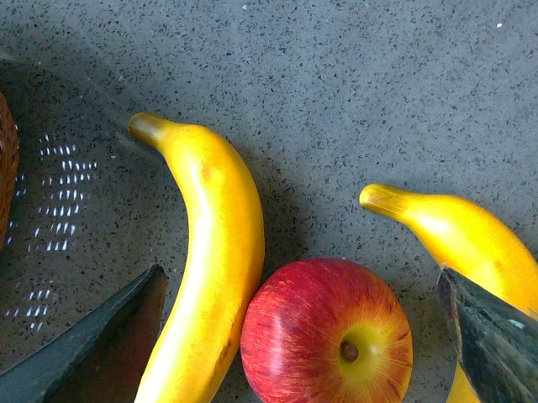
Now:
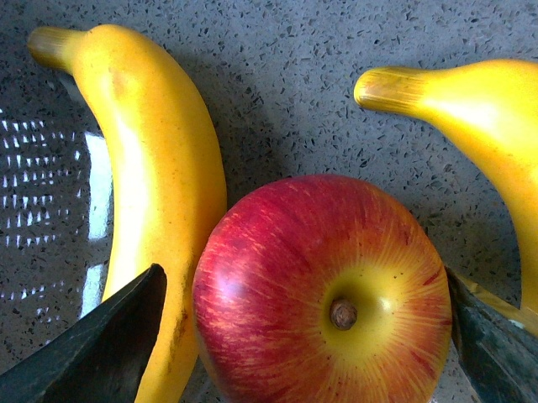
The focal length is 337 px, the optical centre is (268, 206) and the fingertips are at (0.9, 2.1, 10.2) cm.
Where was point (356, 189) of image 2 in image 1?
[363, 275]
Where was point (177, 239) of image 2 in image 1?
[234, 288]
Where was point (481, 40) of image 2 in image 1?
[445, 175]
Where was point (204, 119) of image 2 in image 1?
[259, 204]
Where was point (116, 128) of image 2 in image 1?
[199, 203]
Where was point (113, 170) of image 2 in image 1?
[188, 229]
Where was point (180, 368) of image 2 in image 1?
[217, 382]
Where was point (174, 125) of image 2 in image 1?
[242, 208]
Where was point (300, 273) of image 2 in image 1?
[330, 324]
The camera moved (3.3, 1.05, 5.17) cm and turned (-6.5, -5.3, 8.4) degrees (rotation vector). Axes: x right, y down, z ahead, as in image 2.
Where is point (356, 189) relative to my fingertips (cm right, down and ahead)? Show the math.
Match in image 1: (363, 275)
Lens distortion: small
With the camera's turn undone = (363, 275) rotated by (6.5, 5.3, -8.4) degrees = (402, 221)
Shift in x = 402 − 356 = 46 px
Pixels from centre = 402 − 268 = 134 px
Depth = (focal length × move right − pixels from centre × move ahead) / shift = (337 × 3.3 − 134 × 5.17) / 46 = (1112.1 − 692.78) / 46 = 419.32 / 46 = 9.1 cm
Right of the camera = (x − centre x) × depth / focal length = (356 − 268) × 9.1 / 337 = 2.4 cm
Down from the camera = (y − centre y) × depth / focal length = (189 − 206) × 9.1 / 337 = -0.5 cm
Offset = (right, down, depth) − fingertips = (2.4, -0.5, 9.1) − (0.9, 2.1, 10.2) = (1.5, -2.6, -1.1) cm
Between the fingers? no
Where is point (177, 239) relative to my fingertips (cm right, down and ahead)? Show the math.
Match in image 1: (234, 288)
Lens distortion: small
With the camera's turn undone = (234, 288) rotated by (6.5, 5.3, -8.4) degrees = (275, 250)
Shift in x = 275 − 177 = 98 px
Pixels from centre = 275 − 268 = 7 px
Depth = (focal length × move right − pixels from centre × move ahead) / shift = (337 × 3.3 − 7 × 5.17) / 98 = (1112.1 − 36.19) / 98 = 1075.91 / 98 = 11.0 cm
Right of the camera = (x − centre x) × depth / focal length = (177 − 268) × 11.0 / 337 = -3.0 cm
Down from the camera = (y − centre y) × depth / focal length = (239 − 206) × 11.0 / 337 = 1.1 cm
Offset = (right, down, depth) − fingertips = (-3.0, 1.1, 11.0) − (0.9, 2.1, 10.2) = (-3.9, -1.0, 0.8) cm
Between the fingers? maybe
